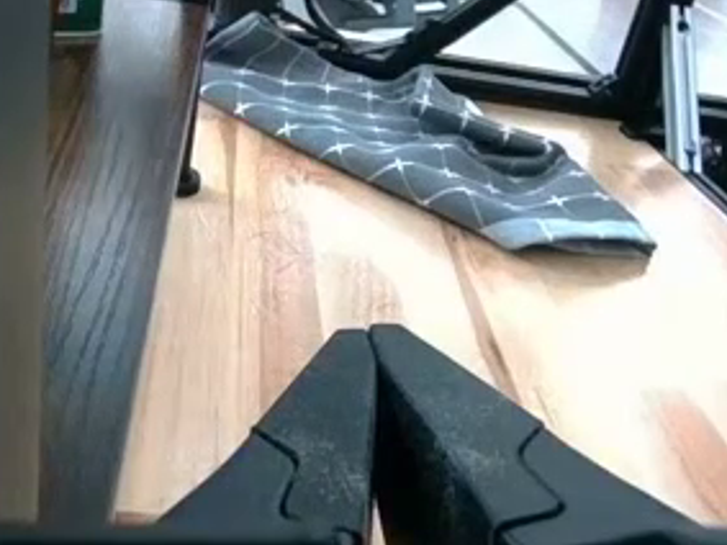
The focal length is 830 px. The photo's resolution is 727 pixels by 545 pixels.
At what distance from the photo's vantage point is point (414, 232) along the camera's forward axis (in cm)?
50.8

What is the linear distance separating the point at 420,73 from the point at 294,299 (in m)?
0.361

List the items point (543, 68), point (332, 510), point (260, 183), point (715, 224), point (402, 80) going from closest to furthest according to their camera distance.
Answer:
point (332, 510)
point (260, 183)
point (715, 224)
point (402, 80)
point (543, 68)

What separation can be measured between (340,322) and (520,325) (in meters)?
0.098

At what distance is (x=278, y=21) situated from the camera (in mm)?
732

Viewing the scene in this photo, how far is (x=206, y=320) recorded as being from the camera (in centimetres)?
38.4

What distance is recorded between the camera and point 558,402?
390mm

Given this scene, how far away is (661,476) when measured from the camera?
35.9cm

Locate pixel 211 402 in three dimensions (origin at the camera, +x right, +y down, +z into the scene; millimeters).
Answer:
(-62, 52, 338)

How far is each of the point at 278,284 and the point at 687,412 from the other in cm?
20.3

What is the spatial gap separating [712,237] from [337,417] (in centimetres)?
57.1

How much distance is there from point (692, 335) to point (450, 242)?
0.140 meters

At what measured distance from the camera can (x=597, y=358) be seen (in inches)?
16.81

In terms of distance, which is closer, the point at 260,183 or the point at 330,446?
the point at 330,446

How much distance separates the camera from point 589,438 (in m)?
0.372

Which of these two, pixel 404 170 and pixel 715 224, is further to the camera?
pixel 715 224

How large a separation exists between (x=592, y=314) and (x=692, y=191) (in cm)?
25.5

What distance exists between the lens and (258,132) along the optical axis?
1.948 feet

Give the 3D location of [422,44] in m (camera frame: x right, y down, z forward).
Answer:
(0.052, -0.207, 0.751)

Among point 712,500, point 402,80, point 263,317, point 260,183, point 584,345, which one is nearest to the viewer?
point 712,500

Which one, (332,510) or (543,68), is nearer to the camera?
(332,510)

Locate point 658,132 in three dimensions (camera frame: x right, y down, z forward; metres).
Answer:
(0.262, -0.126, 0.758)

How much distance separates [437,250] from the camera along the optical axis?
0.494 metres
